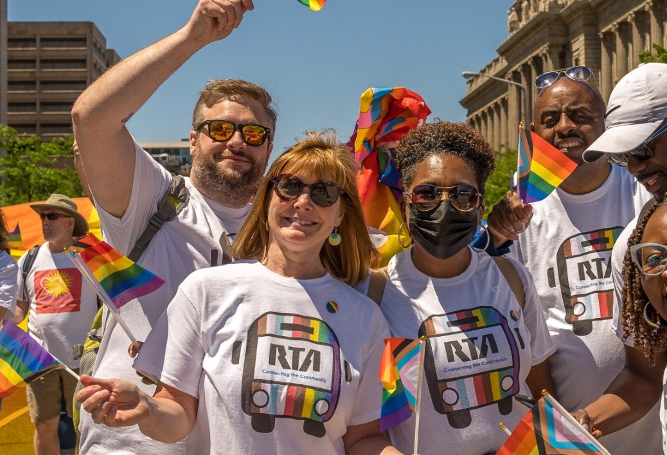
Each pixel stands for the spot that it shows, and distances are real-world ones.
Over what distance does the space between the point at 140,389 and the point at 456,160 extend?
3.98ft

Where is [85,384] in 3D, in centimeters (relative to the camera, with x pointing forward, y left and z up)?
(248, 62, -39)

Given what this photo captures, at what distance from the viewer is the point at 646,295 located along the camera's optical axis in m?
2.79

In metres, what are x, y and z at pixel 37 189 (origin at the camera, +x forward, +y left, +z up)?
(45.73, 13.71, 1.74)

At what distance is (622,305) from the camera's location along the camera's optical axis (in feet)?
9.53

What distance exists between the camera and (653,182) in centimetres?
330

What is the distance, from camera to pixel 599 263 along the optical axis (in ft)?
11.9

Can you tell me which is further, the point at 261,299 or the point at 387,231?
the point at 387,231

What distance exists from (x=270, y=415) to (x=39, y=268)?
4.63 metres

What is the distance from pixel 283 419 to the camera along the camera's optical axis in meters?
2.70

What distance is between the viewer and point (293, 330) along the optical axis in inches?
108

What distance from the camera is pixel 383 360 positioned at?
111 inches

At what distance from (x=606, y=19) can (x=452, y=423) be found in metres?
69.1

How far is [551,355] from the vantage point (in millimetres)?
3362

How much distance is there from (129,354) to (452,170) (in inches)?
46.2

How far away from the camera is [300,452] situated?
2.71 m

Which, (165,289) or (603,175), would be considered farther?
(603,175)

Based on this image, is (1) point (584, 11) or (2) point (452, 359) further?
(1) point (584, 11)

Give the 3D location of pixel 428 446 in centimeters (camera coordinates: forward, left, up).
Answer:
(294, -28, -64)

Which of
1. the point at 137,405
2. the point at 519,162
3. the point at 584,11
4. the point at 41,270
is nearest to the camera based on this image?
the point at 137,405

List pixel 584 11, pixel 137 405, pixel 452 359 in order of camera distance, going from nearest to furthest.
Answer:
pixel 137 405 < pixel 452 359 < pixel 584 11

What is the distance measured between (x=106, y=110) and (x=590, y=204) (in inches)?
73.8

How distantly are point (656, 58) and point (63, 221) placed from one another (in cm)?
3280
